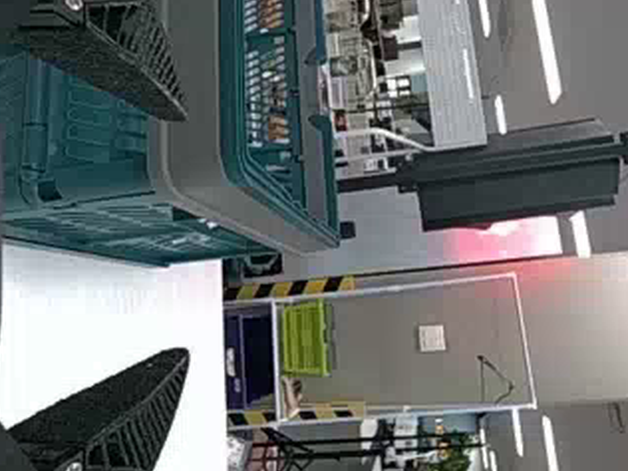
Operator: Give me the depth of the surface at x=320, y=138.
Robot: 0.569 meters.
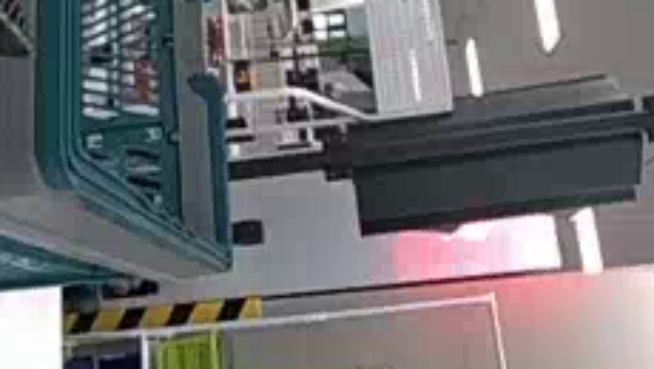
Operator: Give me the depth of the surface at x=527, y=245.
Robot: 2.277 meters.
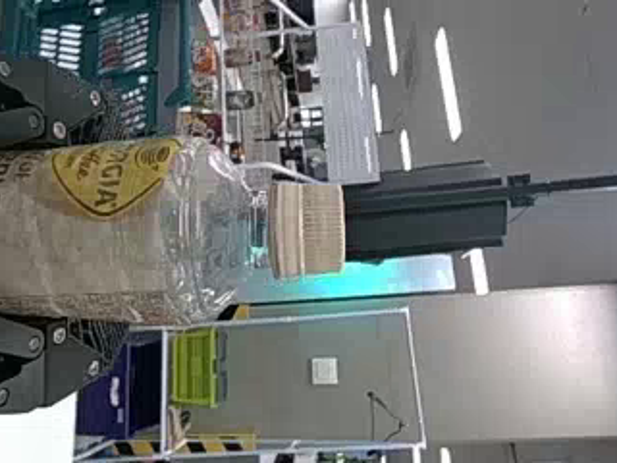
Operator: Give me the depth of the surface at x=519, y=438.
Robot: 1.987 meters.
